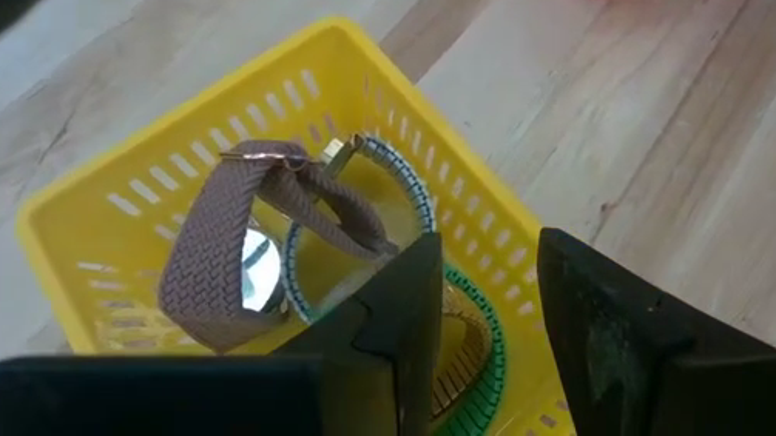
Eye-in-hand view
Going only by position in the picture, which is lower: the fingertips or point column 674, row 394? In the picture, point column 674, row 394 appears lower than the fingertips.
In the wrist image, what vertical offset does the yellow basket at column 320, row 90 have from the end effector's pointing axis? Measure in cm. Just 1.9 cm up.
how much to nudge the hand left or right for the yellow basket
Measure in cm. I'd say 5.6 cm to the left.
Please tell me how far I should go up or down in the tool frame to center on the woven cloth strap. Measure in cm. Moving 1.8 cm down aligns it.
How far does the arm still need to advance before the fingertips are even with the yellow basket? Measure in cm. Approx. 7.9 cm.
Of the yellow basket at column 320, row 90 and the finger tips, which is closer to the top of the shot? The yellow basket at column 320, row 90 is closer to the top edge than the finger tips.
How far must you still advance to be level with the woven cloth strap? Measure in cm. I'd say 0.8 cm.
